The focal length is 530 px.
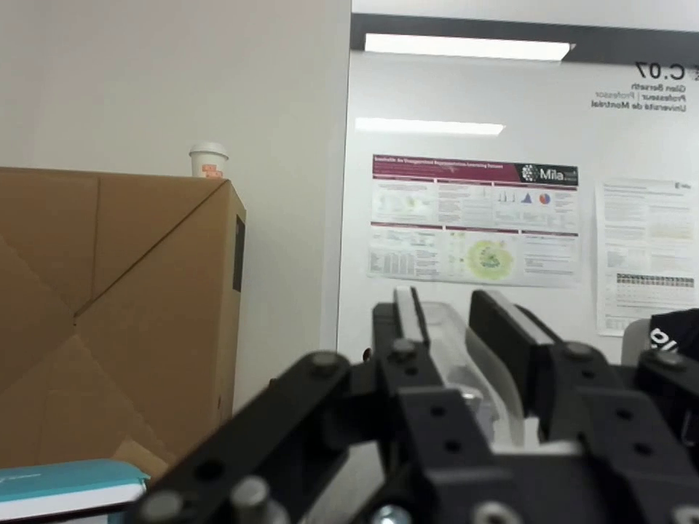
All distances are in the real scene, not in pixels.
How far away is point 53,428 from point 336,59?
3.266 ft

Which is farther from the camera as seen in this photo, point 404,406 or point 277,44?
point 277,44

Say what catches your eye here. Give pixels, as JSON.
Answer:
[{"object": "handle", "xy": [457, 349]}]

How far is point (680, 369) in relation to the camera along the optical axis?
0.385 feet

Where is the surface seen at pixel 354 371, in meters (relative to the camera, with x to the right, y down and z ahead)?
(0.001, 0.025, 0.124)

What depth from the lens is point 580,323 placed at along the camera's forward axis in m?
1.377

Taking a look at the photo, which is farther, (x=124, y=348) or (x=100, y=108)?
(x=100, y=108)

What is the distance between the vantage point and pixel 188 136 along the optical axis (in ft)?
4.024

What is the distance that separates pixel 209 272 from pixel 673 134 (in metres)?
1.290

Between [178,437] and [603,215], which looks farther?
[603,215]

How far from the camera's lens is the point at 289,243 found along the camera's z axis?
1.231 m

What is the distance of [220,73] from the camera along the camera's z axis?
125.7 cm

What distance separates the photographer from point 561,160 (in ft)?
4.548

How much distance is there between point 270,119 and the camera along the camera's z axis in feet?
4.148

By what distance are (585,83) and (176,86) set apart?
104.0 cm

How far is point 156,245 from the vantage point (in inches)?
33.17

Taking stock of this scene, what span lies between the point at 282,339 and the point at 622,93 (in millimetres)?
1098

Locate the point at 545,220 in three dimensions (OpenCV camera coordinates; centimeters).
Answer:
(49.8, -10.5, 136.4)
